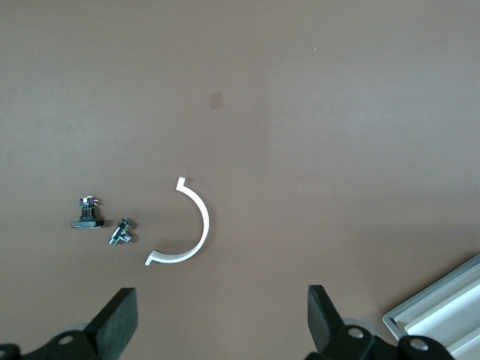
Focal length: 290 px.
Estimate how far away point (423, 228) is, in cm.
58.9
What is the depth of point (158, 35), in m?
0.57
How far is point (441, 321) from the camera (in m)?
0.52
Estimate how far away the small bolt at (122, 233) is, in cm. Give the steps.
True size ≈ 5.6 cm
Edge pixels: (117, 244), (130, 221)
Size in pixels = √((130 − 117)² + (244 − 221)²) = 26 px
Distance from the camera = focal length × true size / size in pixels = 290 × 5.6 / 26 = 62.5 cm
